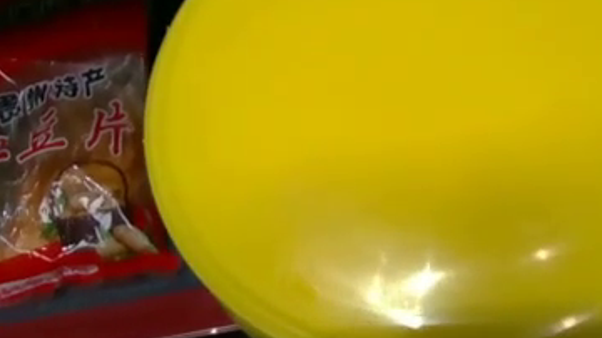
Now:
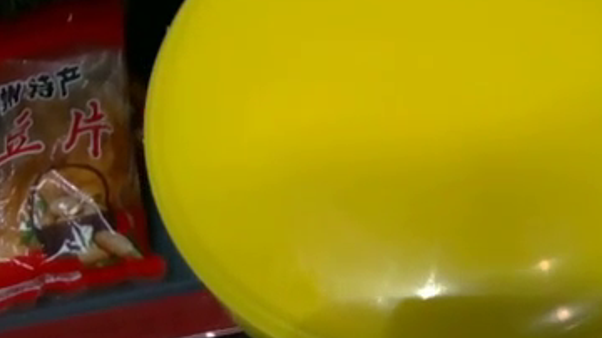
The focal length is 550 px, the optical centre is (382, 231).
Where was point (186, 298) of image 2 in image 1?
[196, 293]
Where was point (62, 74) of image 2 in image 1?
[87, 75]
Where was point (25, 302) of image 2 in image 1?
[43, 293]
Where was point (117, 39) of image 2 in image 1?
[141, 43]
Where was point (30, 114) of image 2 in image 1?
[56, 113]
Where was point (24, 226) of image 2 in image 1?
[45, 219]
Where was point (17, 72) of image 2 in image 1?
[44, 73]
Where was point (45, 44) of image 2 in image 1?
[72, 47]
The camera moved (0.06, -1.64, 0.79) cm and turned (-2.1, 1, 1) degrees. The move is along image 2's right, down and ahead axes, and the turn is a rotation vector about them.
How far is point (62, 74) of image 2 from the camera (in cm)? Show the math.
Match in image 1: (87, 75)
Lens distortion: small
Corrected for the turn = (87, 75) rotated by (2.1, -1, -1) degrees = (68, 57)
Disparity in y = 57 - 74 = -17 px
Pixels from centre = 57 - 231 = -174 px
Depth = (focal length * move down - pixels from centre * move ahead) / disparity = (550 * (-1.64) - (-174) * 0.79) / (-17) = (-902 - (-137.46)) / (-17) = -764.54 / (-17) = 45.0 cm
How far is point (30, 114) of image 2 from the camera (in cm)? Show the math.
Match in image 1: (56, 113)
Lens distortion: small
Corrected for the turn = (56, 113) rotated by (2.1, -1, -1) degrees = (38, 96)
Disparity in y = 96 - 114 = -18 px
Pixels from centre = 96 - 231 = -135 px
Depth = (focal length * move down - pixels from centre * move ahead) / disparity = (550 * (-1.64) - (-135) * 0.79) / (-18) = (-902 - (-106.65)) / (-18) = -795.35 / (-18) = 44.2 cm
